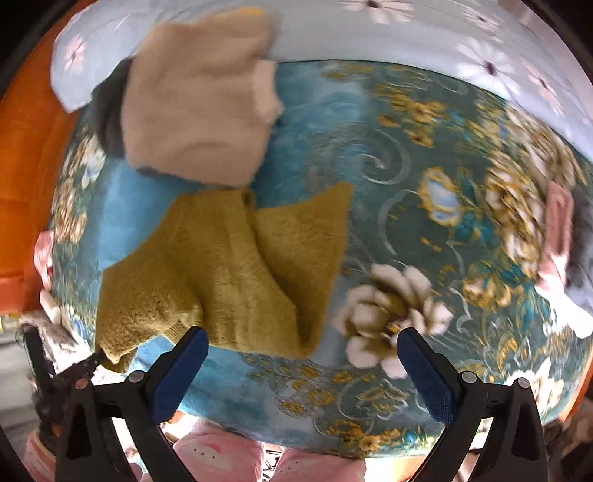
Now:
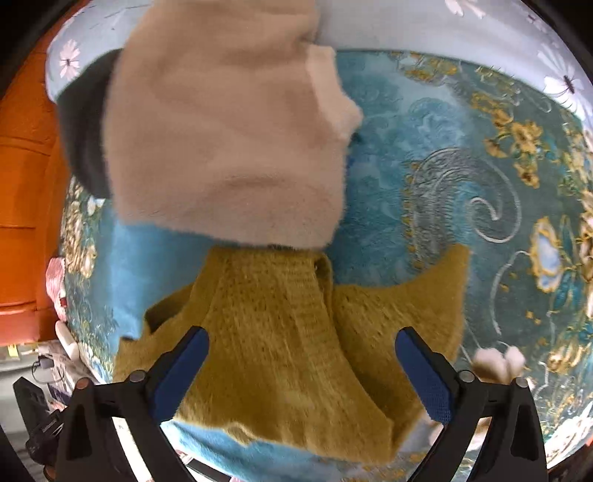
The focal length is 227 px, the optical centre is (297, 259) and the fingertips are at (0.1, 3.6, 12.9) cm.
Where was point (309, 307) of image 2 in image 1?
[236, 220]
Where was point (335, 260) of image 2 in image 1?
[259, 198]
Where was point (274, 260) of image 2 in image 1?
[217, 195]
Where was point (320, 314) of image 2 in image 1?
[243, 223]
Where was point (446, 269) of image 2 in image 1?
[328, 196]
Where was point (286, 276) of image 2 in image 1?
[223, 202]
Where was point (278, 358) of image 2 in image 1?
[216, 258]
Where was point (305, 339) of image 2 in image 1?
[233, 240]
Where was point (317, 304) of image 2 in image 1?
[241, 217]
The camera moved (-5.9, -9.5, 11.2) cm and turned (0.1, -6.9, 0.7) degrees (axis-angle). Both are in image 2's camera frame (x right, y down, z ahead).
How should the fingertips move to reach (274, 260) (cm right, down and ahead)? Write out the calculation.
In image 1: (217, 195)
Lens distortion: too large to triangulate
Depth by eye ≈ 19.2 cm
Right of the camera = (x - centre x) * depth / focal length = (274 - 297) * 19.2 / 227 = -1.9 cm
Down from the camera = (y - centre y) * depth / focal length = (260 - 259) * 19.2 / 227 = 0.1 cm
Offset = (right, down, depth) - fingertips = (-1.9, 0.1, 19.2) - (0.1, 3.6, 12.9) = (-2.0, -3.5, 6.3) cm
Between the fingers? no
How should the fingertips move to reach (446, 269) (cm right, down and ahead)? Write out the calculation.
In image 1: (328, 196)
Lens distortion: too large to triangulate
Depth by eye ≈ 17.7 cm
Right of the camera ≈ 13.8 cm
Down from the camera ≈ 0.9 cm
Offset = (right, down, depth) - fingertips = (13.8, 0.9, 17.7) - (0.1, 3.6, 12.9) = (13.7, -2.7, 4.8) cm
Between the fingers? no
